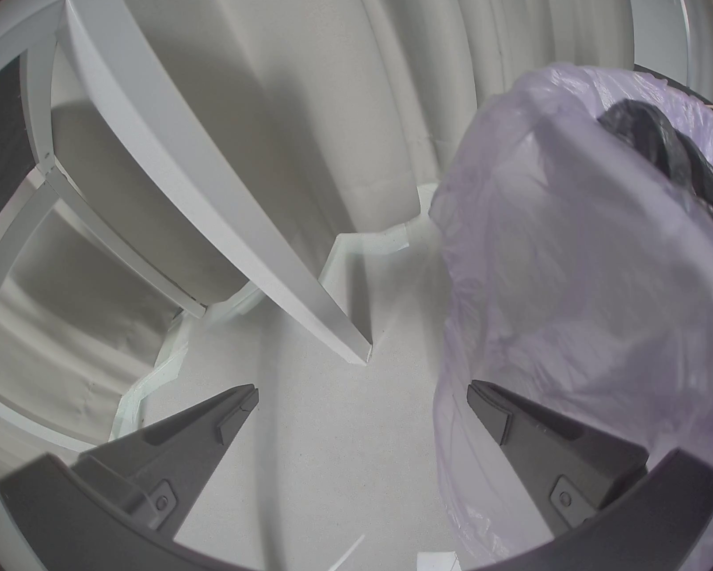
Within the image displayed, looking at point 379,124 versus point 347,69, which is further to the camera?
point 379,124

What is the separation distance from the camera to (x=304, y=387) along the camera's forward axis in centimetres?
27.1

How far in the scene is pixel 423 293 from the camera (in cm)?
29.5

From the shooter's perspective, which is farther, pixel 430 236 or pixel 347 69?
pixel 430 236

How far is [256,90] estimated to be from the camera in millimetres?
192

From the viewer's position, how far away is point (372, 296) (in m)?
0.321

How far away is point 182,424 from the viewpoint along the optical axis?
0.052 metres

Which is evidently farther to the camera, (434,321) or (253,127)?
(434,321)

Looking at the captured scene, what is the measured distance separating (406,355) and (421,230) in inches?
8.18

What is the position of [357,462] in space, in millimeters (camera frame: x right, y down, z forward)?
(1, 184, 204)

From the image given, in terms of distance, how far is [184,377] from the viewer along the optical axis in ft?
1.150

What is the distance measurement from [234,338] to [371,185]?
33.1 cm

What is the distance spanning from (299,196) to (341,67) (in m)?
0.165

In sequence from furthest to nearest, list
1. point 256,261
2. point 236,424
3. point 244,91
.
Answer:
point 244,91, point 256,261, point 236,424

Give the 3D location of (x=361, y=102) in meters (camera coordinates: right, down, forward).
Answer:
(0.005, -0.201, 0.209)

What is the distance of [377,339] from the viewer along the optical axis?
280 millimetres

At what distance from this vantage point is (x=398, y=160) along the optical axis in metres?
0.269

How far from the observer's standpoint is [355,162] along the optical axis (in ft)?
0.882

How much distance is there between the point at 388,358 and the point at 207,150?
0.828 feet

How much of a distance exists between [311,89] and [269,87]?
0.051 m

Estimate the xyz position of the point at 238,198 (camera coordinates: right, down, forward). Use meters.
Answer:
(-0.058, -0.042, 0.100)

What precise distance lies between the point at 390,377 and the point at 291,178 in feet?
0.884

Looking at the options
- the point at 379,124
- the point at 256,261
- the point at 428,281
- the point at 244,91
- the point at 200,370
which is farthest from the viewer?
the point at 200,370
